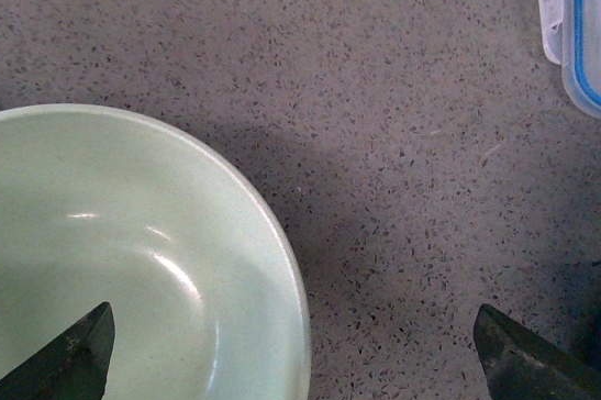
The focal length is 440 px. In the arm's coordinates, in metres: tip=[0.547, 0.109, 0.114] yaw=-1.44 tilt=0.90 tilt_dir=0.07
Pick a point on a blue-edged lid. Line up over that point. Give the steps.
Blue-edged lid: at (570, 24)
Going straight down, the gripper lands at: (270, 327)
Error right in the image ≈ 0.158 m
Error up in the image ≈ 0.158 m
Image right, in the arm's axes = (cos(yaw), sin(yaw)) = (cos(-1.44), sin(-1.44)) = (0.130, -0.991)
Image up, in the arm's axes = (-sin(yaw), cos(yaw)) = (0.991, 0.130)
Move = error right × image right + error up × image up = 0.158 × (0.130, -0.991) + 0.158 × (0.991, 0.130) = (0.177, -0.136) m
Target = tip + move = (0.547, 0.109) + (0.177, -0.136) = (0.724, -0.027) m
Length of the move = √(0.177² + (-0.136)²) = 0.223 m
Lined up before moving (within 0.02 m)? 0.223 ≥ 0.02, so no
